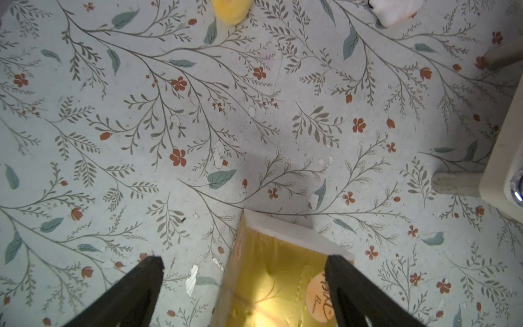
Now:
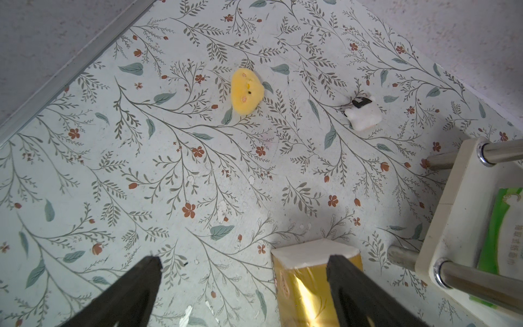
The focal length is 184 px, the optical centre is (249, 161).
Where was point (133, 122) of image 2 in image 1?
[91, 56]
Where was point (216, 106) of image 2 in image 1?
[195, 21]
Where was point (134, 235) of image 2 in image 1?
[117, 194]
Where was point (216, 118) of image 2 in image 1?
[196, 37]
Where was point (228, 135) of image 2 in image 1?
[215, 57]
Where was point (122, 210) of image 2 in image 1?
[98, 166]
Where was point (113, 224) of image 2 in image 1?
[90, 183]
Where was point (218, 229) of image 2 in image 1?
[217, 175]
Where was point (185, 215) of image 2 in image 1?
[175, 163]
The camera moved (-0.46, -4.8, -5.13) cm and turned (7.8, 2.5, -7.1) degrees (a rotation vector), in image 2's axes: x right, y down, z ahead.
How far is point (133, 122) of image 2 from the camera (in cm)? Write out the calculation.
In image 1: (91, 56)
Lens distortion: small, but non-square pixels can throw off triangulation
Depth by eye ~ 25.2 cm
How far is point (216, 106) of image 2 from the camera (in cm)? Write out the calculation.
In image 1: (195, 21)
Lens distortion: small, but non-square pixels can throw off triangulation
Depth by eye ~ 27.1 cm
